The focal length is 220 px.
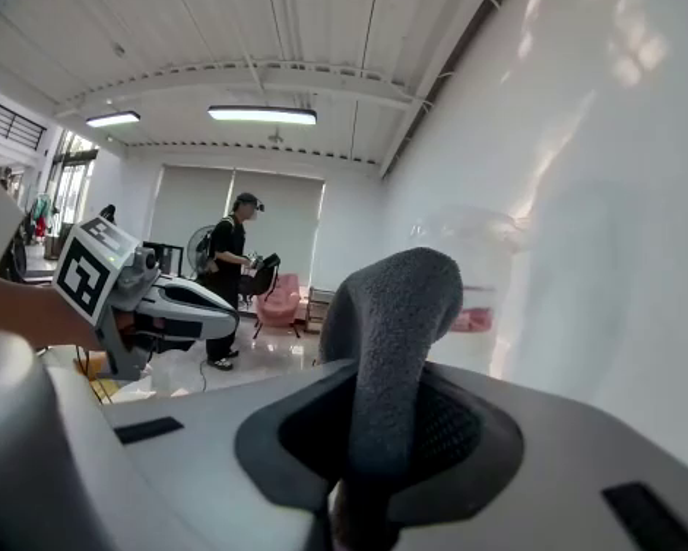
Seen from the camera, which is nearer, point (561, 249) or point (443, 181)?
point (561, 249)

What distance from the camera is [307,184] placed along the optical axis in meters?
3.85

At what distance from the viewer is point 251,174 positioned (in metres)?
3.82

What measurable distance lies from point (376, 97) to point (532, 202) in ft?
6.27

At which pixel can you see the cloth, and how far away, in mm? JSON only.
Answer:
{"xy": [389, 355], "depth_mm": 86}

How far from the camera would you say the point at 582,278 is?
36.8 cm

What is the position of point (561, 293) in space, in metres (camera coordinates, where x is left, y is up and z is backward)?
(-0.593, -0.069, -0.434)

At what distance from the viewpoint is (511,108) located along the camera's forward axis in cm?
61.0

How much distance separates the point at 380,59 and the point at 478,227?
2.04m

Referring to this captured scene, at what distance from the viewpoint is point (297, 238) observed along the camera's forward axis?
3.94 metres

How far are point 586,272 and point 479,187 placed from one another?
0.69 m

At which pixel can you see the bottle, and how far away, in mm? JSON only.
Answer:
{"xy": [476, 272], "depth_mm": 409}

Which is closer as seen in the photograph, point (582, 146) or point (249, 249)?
point (582, 146)

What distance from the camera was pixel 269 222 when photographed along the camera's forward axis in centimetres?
390.9

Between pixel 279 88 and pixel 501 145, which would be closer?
pixel 501 145

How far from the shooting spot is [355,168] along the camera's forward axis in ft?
12.00

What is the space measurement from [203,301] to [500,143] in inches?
45.02

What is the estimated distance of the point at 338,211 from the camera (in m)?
3.78

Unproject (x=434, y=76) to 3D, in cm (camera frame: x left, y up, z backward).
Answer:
(-66.7, 161.5, -126.7)

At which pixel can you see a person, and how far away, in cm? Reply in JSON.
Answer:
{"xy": [228, 265], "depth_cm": 197.0}
